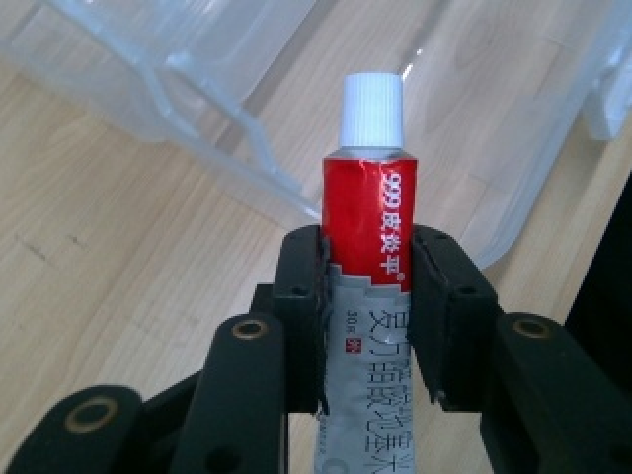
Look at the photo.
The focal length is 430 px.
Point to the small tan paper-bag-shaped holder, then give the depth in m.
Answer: not visible
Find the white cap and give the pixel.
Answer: (372, 111)
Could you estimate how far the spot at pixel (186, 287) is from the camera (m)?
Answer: 0.274
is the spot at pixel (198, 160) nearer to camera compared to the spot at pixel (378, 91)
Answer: no
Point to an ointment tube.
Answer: (366, 212)
